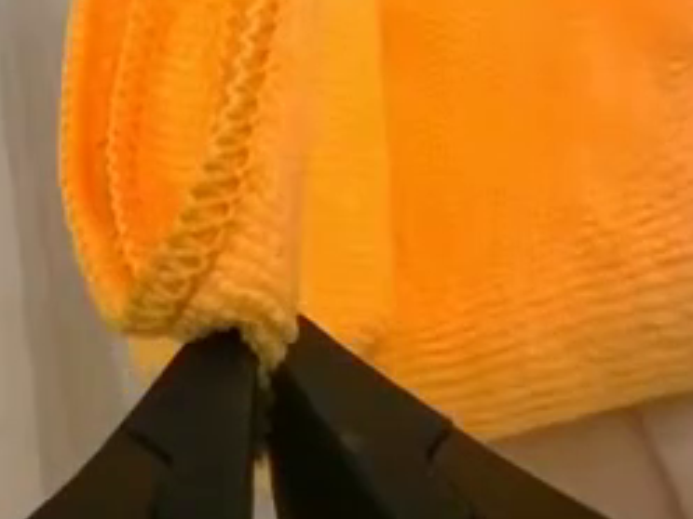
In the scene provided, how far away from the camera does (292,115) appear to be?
106 mm

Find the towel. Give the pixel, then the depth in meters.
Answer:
(616, 59), 0.131 meters

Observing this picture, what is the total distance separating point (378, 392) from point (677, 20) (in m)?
0.07

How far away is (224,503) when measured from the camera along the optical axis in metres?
0.06

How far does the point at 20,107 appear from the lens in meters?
0.25

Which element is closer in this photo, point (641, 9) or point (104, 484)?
point (104, 484)

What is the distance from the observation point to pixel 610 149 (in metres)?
0.13

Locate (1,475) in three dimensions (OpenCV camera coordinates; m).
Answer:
(-0.078, 0.049, 0.198)

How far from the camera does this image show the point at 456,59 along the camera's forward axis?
0.15 meters

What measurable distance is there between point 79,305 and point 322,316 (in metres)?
0.10

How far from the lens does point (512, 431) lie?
0.13m

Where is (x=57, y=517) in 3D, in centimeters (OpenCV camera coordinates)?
(-1.9, 1.7, 5.9)

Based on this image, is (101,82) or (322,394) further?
(101,82)

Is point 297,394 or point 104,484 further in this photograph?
point 297,394

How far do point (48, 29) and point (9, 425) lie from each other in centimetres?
11.9

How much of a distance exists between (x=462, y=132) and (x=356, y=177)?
0.069 ft

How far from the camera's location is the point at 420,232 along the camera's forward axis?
0.14 metres

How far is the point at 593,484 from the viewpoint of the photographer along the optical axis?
0.12 m
